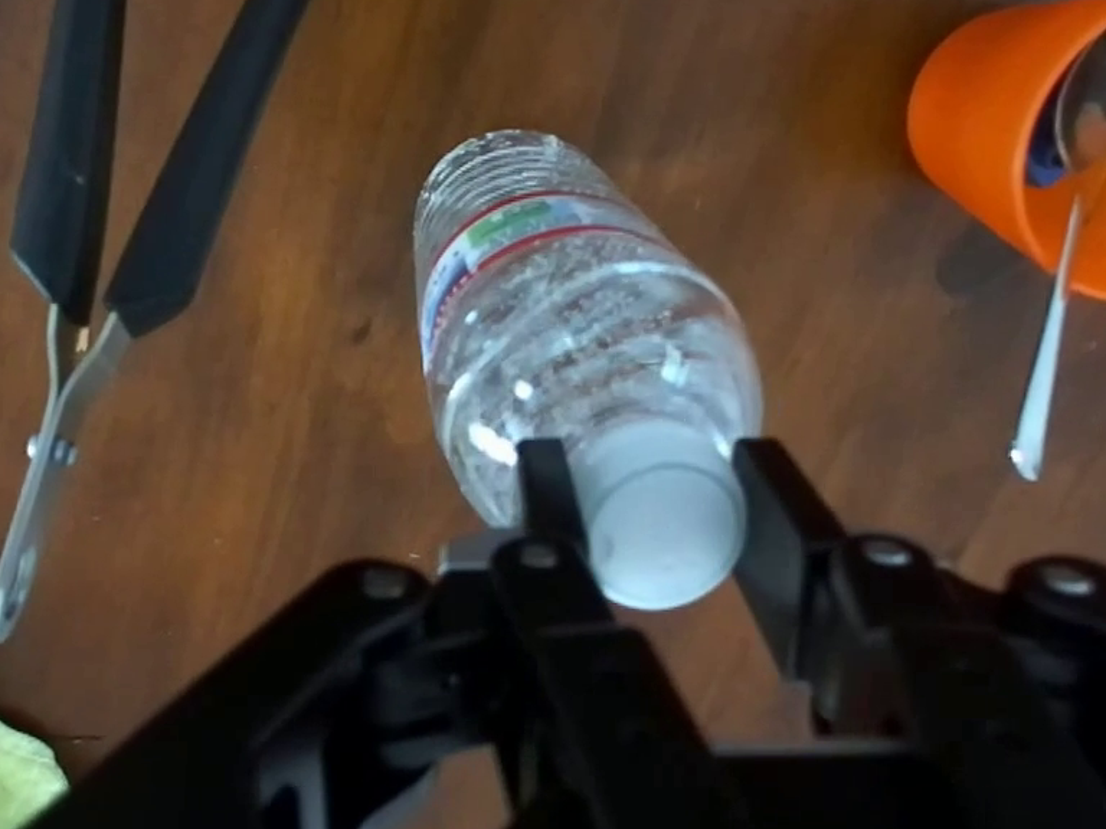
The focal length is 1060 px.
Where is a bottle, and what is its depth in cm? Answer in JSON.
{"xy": [586, 346], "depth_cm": 18.3}
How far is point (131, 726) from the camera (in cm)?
40.5
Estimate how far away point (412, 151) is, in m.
0.324
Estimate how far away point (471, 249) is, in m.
0.220
